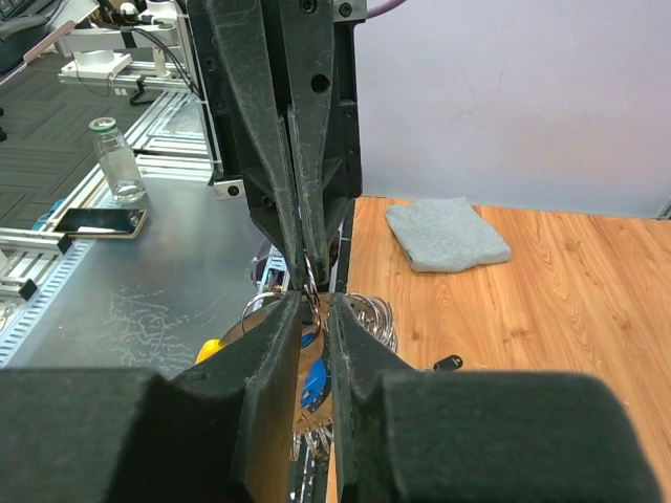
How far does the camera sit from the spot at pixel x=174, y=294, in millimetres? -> 687 millimetres or so.
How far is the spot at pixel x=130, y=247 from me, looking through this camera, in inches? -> About 30.0 inches.
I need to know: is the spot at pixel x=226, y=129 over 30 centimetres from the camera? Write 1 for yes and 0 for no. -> 0
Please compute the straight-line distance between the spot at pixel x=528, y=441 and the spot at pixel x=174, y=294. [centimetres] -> Around 71.7 centimetres, point to point.
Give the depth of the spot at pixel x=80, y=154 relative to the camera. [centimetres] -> The camera is 238.5 centimetres from the spot at pixel x=80, y=154.
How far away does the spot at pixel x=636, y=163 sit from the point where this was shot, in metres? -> I'd estimate 0.835 metres.
